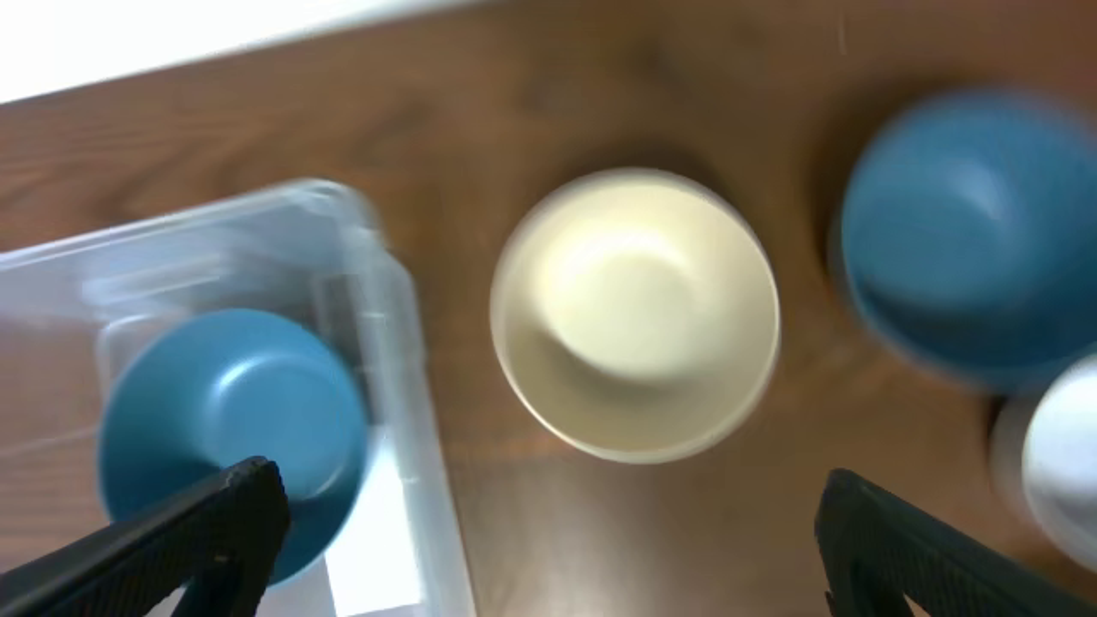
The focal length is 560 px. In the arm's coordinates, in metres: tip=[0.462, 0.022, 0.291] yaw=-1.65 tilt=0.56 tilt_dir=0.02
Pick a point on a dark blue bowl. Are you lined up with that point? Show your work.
Dark blue bowl: pixel (969, 208)
Going straight down, the gripper lands at: (572, 413)
Gap right in the picture ~ 0.275 m
Gap up in the picture ~ 0.139 m
Picture right, in the arm's axes = (cos(yaw), sin(yaw)) = (cos(-1.65), sin(-1.65)) = (-0.079, -0.997)
Picture up, in the arm's axes = (-sin(yaw), cos(yaw)) = (0.997, -0.079)
Move = gap right * picture right + gap up * picture up = 0.275 * (-0.079, -0.997) + 0.139 * (0.997, -0.079) = (0.117, -0.285) m
Goal = tip + move = (0.462, 0.022) + (0.117, -0.285) = (0.579, -0.263) m
Length of the move = sqrt(0.117**2 + (-0.285)**2) = 0.308 m
Lined up (within 0.02 m)? 0.308 >= 0.02, so no
